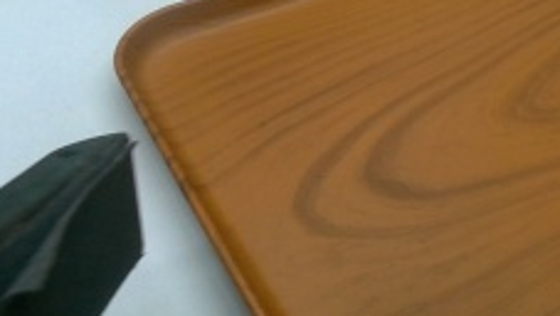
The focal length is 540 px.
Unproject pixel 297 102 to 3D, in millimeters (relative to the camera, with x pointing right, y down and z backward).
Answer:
(7, -22, -207)

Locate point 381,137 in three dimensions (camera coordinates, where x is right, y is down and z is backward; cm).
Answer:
(3.7, -0.8, -19.3)

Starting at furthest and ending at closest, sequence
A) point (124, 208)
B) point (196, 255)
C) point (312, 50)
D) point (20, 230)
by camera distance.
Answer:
point (312, 50) > point (196, 255) > point (124, 208) > point (20, 230)

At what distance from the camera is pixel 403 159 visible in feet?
0.606

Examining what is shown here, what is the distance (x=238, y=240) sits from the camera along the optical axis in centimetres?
16.7

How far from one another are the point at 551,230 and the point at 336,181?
0.231ft

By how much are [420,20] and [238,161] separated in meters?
0.114

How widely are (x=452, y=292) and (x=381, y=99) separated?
0.083m

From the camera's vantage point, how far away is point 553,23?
234 millimetres

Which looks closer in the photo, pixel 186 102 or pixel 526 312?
pixel 526 312

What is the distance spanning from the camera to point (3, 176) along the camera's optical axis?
19.4cm

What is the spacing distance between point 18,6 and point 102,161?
218 mm

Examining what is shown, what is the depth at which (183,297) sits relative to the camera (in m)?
0.159

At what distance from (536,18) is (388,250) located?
149 mm

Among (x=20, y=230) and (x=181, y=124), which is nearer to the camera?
(x=20, y=230)

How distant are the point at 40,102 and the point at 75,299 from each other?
0.164 m

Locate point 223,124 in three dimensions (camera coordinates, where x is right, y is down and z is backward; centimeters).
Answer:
(-2.0, -1.2, -20.1)

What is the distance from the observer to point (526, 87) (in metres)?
0.206

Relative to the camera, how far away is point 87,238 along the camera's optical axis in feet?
0.254

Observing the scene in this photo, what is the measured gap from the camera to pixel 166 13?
0.234 metres

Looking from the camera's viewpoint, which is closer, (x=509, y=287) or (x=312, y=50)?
(x=509, y=287)

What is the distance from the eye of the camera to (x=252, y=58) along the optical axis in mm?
226

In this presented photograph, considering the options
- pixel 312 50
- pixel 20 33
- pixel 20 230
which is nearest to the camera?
pixel 20 230
